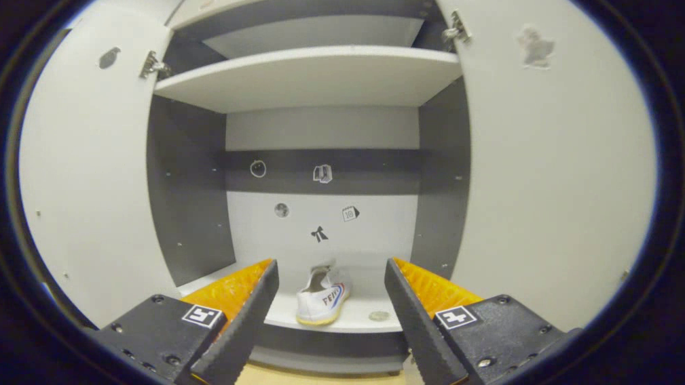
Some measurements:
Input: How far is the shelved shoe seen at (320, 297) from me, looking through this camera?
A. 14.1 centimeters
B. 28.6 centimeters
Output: B
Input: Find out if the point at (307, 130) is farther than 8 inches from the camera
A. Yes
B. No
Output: A
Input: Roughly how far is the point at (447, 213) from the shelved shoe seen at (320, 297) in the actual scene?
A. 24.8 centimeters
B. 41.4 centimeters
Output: A
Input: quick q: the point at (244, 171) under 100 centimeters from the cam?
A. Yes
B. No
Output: A
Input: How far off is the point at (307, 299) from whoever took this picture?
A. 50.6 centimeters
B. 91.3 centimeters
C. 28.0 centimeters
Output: C
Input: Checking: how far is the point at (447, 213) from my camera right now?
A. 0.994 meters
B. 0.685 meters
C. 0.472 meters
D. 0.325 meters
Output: D
